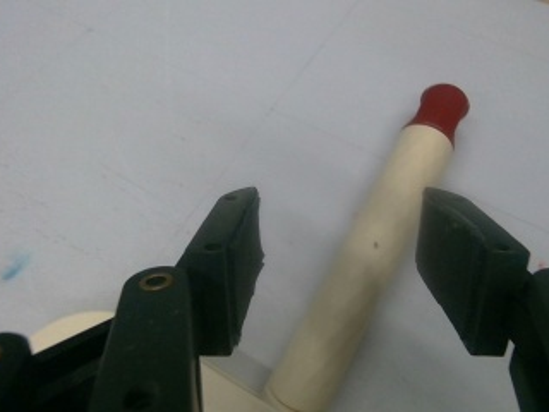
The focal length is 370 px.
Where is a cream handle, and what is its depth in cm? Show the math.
Location: (368, 258)
Endpoints: (345, 236), (398, 264)
Size in the image = √((398 - 345)² + (264 - 236)²) = 60 px
Real size ≈ 2.2 cm
Depth = focal length · real size / size in the image = 370 · 2.2 / 60 = 13.6 cm
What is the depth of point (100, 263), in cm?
14.6
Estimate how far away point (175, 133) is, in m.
0.175
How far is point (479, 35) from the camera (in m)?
0.208
